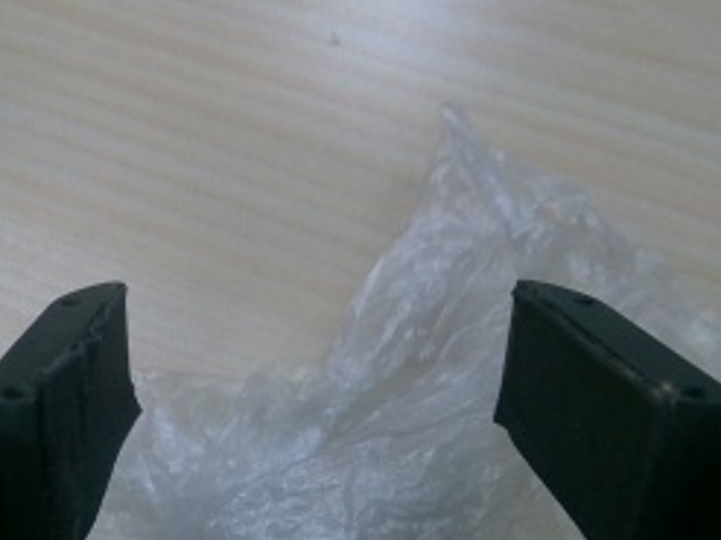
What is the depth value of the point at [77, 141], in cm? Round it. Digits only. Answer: 16
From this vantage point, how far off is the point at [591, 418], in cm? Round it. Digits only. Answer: 8
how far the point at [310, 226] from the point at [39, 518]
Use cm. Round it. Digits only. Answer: 11
